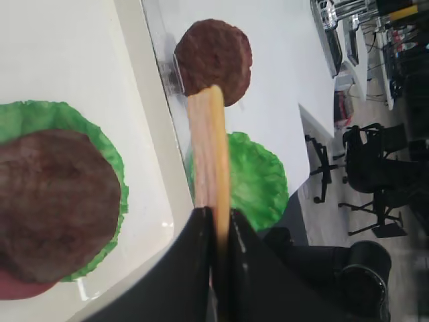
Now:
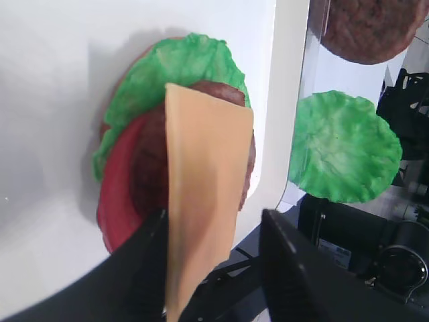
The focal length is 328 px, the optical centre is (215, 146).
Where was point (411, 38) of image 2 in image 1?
[247, 75]
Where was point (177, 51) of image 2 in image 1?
[11, 113]
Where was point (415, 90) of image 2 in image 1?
[375, 141]
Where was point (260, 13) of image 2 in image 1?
[119, 85]
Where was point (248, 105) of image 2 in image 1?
[113, 151]
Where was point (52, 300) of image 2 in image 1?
on the gripper
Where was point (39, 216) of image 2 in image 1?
out of view
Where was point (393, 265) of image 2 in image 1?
[353, 288]
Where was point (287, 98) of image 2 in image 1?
[170, 146]
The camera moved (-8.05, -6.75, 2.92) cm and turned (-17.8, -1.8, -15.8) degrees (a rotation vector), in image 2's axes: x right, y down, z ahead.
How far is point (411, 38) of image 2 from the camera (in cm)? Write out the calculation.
In image 1: (247, 75)
Lens distortion: small
Corrected for the turn = (247, 75) rotated by (17.8, 1.8, 15.8) degrees = (298, -27)
Parallax in x = 298 − 411 = -113 px
Pixels from centre = 298 − 215 = 83 px
Depth = (focal length × move right − pixels from centre × move ahead) ÷ parallax = (328 × (-8.05) − 83 × 2.92) ÷ (-113) = (-2640.4 − 242.36) ÷ (-113) = -2882.76 ÷ (-113) = 25.5 cm
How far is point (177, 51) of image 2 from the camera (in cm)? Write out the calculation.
In image 1: (11, 113)
Lens distortion: small
Corrected for the turn = (11, 113) rotated by (17.8, 1.8, 15.8) degrees = (36, -55)
Parallax in x = 36 − 177 = -141 px
Pixels from centre = 36 − 215 = -179 px
Depth = (focal length × move right − pixels from centre × move ahead) ÷ parallax = (328 × (-8.05) − (-179) × 2.92) ÷ (-141) = (-2640.4 − (-522.68)) ÷ (-141) = -2117.72 ÷ (-141) = 15.0 cm
